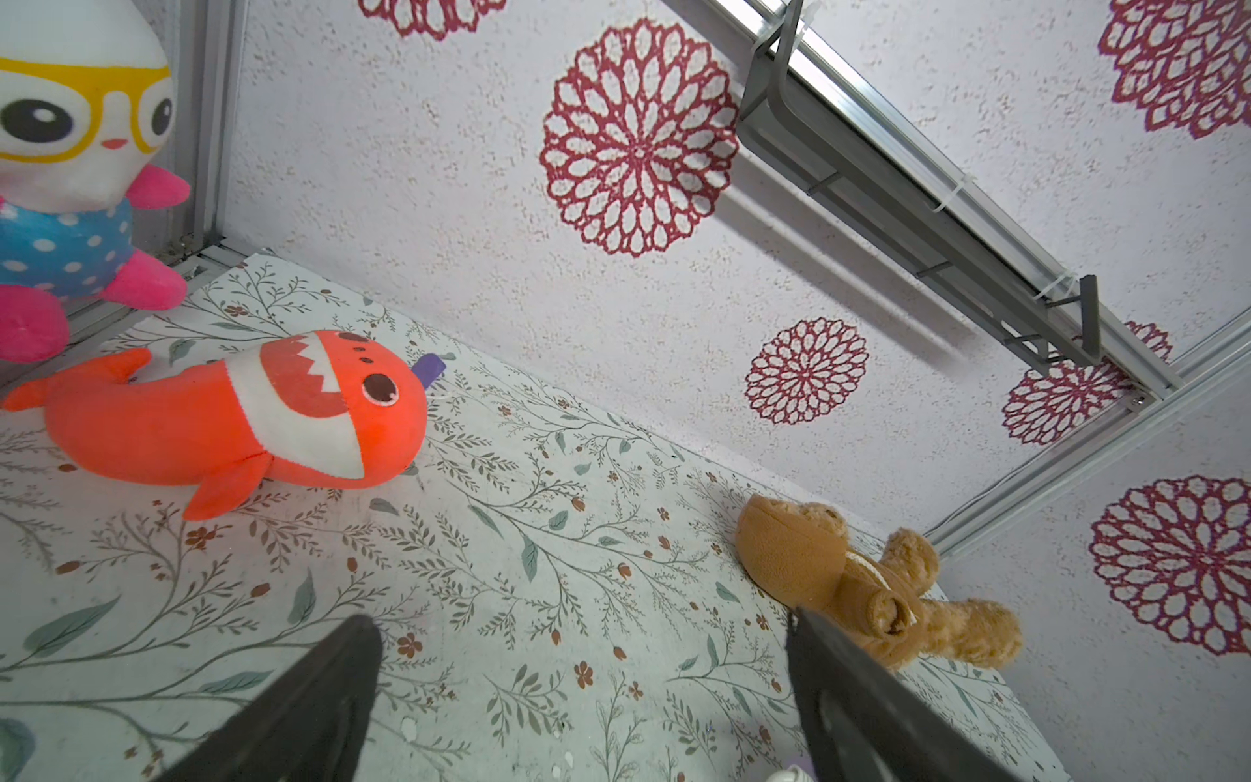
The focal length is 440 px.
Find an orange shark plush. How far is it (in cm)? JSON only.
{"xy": [306, 411], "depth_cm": 25.4}
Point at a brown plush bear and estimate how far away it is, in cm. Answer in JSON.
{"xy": [801, 563], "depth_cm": 45.0}
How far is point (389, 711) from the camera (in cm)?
24.4
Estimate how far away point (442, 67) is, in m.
0.39
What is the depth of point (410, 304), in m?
0.52
